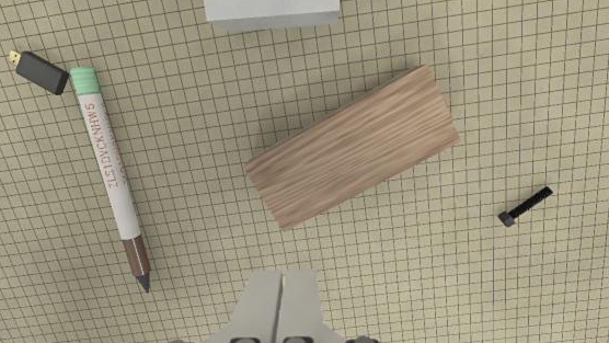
**Question:** what's the forward distance to the plug at pixel x=39, y=71 from the fingertips along the gripper's axis
I need it in centimeters.
**Answer:** 11.3

**Question:** From the tips of the fingers, how far forward along the approach axis is the block at pixel x=354, y=148? I need it in centimeters.
**Answer:** 8.5

**Question:** Q: in the end effector's frame, how should the end effector translate to align with the plug at pixel x=39, y=71? I need it in centimeters. Positive means right and up.
**Answer:** [-14.6, 6.5]

**Question:** How do I reposition the tool tip sideways and up or down so it's aimed at the marker at pixel x=112, y=171? I need it in centimeters. Count right and up as positive.
**Answer:** [-11.2, 0.8]

**Question:** Please say distance from gripper finger tip until the surface at x=175, y=261. I need it in centimeters.
**Answer:** 15.5

